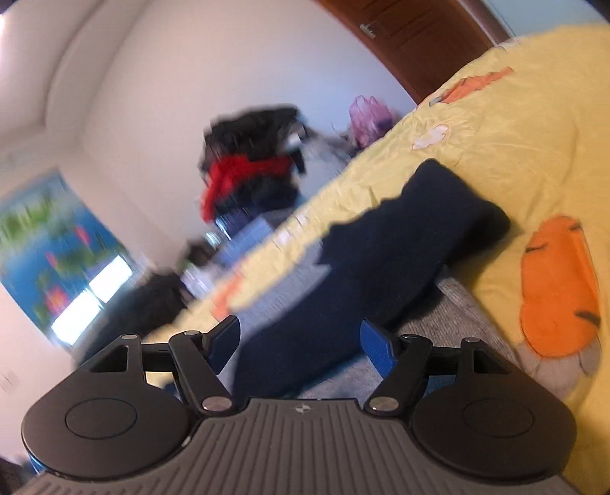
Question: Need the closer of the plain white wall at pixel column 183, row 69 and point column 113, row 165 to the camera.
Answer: The plain white wall at pixel column 183, row 69

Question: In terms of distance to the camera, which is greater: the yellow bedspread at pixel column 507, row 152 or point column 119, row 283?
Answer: Point column 119, row 283

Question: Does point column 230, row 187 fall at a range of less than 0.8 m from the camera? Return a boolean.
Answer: False

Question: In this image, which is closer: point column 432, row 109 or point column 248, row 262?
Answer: Point column 432, row 109

